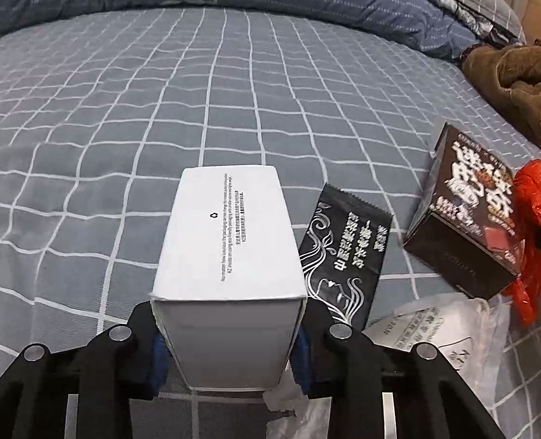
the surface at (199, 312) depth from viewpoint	3 inches
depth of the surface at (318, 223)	8 inches
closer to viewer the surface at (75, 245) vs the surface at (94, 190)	the surface at (75, 245)
